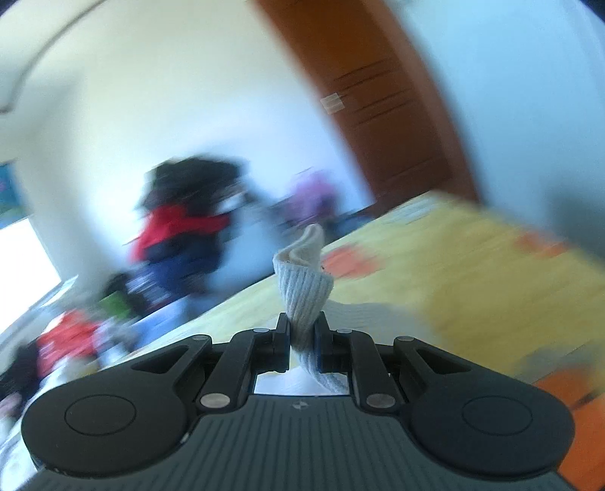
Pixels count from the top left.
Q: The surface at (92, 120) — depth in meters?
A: ~1.89 metres.
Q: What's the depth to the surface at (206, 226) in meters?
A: ~1.70 metres.
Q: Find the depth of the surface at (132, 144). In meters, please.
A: ~2.00 metres.
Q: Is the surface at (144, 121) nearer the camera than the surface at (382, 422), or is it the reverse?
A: The surface at (382, 422).
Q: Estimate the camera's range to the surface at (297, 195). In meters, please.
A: ~1.90 metres.
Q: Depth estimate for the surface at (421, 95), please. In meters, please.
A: ~1.83 metres.
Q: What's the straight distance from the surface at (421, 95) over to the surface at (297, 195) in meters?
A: ~1.29 metres.
